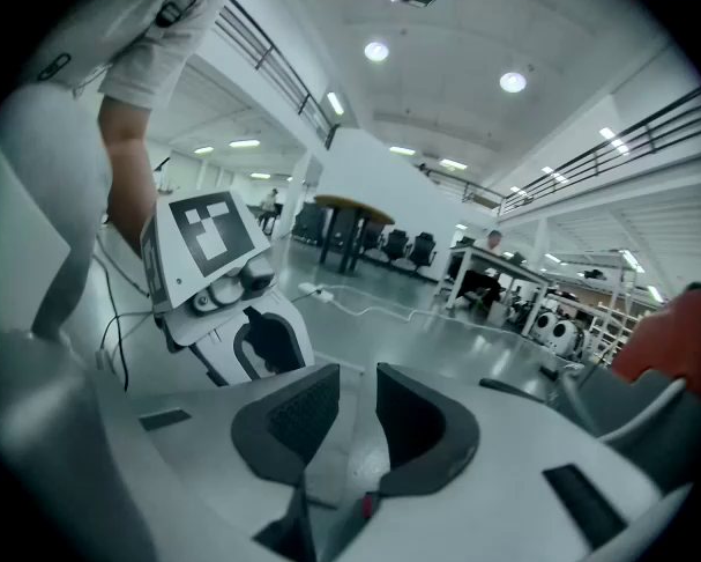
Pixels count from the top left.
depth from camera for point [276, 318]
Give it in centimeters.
15.4

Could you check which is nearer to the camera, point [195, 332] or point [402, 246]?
point [195, 332]

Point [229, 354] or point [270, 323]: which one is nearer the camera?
point [229, 354]

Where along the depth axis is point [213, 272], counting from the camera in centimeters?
9.7

